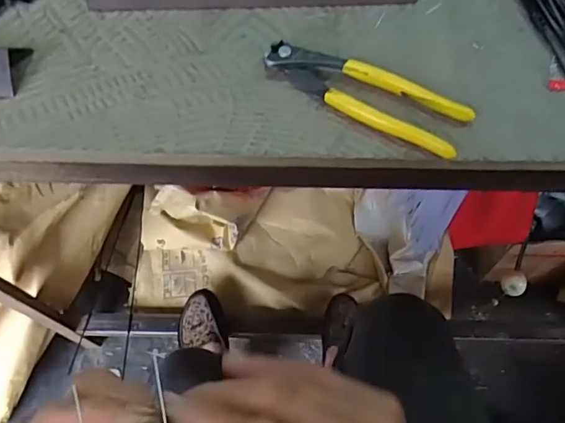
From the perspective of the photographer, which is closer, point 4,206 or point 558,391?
point 4,206

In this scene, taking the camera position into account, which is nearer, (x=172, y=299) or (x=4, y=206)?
(x=4, y=206)

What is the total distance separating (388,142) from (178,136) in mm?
156

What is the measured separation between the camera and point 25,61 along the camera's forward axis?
41.5cm

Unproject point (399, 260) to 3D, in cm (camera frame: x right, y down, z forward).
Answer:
(25.5, 10.8, 107.2)

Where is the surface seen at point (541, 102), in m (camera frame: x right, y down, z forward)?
(0.207, -0.087, 0.384)

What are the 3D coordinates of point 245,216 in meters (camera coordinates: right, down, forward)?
(-0.074, 0.011, 1.002)

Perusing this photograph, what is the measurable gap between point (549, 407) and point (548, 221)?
0.404 m

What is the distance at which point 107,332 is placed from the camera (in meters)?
1.022

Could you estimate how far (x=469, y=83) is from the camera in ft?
1.295

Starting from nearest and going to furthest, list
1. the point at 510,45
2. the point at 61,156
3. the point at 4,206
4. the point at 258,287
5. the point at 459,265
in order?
the point at 61,156 < the point at 510,45 < the point at 4,206 < the point at 258,287 < the point at 459,265

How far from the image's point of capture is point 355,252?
113.9 centimetres

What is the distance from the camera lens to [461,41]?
0.418 metres

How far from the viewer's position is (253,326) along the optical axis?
1.035m

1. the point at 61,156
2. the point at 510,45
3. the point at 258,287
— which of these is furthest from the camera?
the point at 258,287

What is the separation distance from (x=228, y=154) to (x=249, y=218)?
67.2 cm

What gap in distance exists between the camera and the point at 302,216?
1107 millimetres

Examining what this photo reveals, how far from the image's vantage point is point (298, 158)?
366 millimetres

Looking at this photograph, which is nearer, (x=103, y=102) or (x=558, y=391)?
(x=103, y=102)

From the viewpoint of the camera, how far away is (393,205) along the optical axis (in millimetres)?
1025

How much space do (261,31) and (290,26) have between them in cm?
2.6

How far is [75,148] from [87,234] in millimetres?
583

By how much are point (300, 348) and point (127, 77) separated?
82.0 cm
